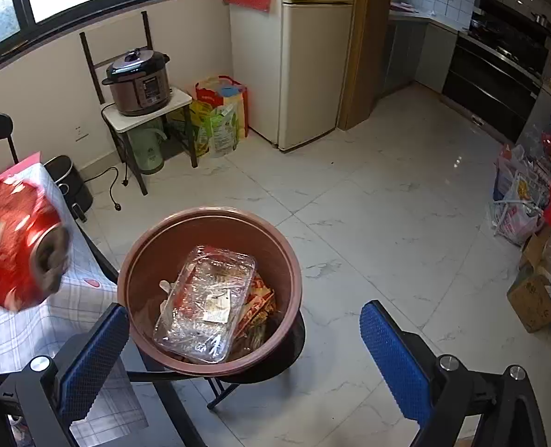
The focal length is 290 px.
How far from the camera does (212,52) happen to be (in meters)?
1.49

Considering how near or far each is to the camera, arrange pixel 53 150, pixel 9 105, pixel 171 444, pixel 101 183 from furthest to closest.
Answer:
pixel 101 183 > pixel 53 150 > pixel 9 105 > pixel 171 444

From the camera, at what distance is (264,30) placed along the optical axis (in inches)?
45.36

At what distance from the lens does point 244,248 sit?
477 mm

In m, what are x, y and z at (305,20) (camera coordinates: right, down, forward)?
(0.165, -0.920, 1.059)

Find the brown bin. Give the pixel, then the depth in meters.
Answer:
(285,266), 0.416 meters

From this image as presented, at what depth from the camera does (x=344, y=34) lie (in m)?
1.27

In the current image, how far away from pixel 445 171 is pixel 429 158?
154 millimetres

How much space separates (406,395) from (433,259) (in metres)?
1.40

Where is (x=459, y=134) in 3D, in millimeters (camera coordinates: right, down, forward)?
(1608, -750, 2011)

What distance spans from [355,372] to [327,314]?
25.9 centimetres

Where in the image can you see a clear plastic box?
(207, 303)

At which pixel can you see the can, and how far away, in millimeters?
(16,247), 125 millimeters

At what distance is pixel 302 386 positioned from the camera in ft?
2.94

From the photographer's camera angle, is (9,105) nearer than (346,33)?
Yes

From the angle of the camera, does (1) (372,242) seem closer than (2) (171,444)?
No

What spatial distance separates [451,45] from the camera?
1885mm

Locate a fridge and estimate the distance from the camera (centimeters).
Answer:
[313,29], 112.6 centimeters

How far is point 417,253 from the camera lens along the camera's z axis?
1.27m

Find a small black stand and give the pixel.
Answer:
[244, 377]

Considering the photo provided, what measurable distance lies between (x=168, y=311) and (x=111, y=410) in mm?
170

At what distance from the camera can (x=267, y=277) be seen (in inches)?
18.63

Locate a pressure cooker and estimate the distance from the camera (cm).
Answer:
[139, 83], 97.9 cm
